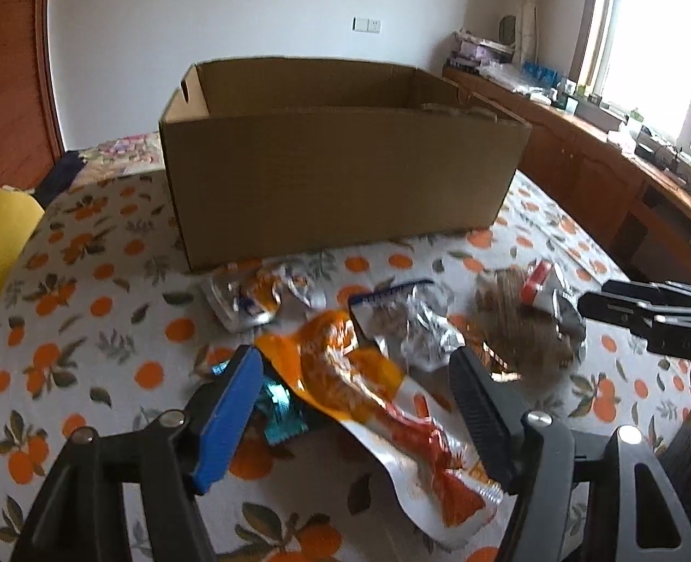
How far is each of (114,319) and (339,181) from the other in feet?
0.636

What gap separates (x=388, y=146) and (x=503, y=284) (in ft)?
0.450

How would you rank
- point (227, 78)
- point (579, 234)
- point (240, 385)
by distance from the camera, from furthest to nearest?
point (579, 234) > point (227, 78) > point (240, 385)

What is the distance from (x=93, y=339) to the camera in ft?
0.612

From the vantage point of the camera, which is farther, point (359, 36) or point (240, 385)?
point (359, 36)

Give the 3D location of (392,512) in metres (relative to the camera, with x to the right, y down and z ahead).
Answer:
(0.023, 0.119, 0.141)

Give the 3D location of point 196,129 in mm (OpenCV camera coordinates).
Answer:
(-88, -87, 168)

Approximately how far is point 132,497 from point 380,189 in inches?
10.41

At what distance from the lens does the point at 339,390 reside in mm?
172

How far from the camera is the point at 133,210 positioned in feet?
0.965

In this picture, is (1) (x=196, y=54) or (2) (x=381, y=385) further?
(1) (x=196, y=54)

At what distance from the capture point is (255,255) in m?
0.258

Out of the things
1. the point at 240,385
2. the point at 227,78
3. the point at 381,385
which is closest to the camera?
the point at 240,385

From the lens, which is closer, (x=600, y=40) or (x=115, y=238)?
(x=115, y=238)

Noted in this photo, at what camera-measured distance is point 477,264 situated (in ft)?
0.951

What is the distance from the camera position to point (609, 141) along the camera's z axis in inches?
37.50

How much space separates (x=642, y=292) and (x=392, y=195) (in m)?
0.221

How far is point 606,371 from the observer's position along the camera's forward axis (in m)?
0.210

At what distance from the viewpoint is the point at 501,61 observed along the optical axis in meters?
1.612

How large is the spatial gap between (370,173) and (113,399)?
0.233m

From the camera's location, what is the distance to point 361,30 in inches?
62.06

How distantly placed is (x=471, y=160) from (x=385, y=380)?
0.629ft

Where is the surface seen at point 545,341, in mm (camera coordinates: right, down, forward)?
(137, 43, 199)
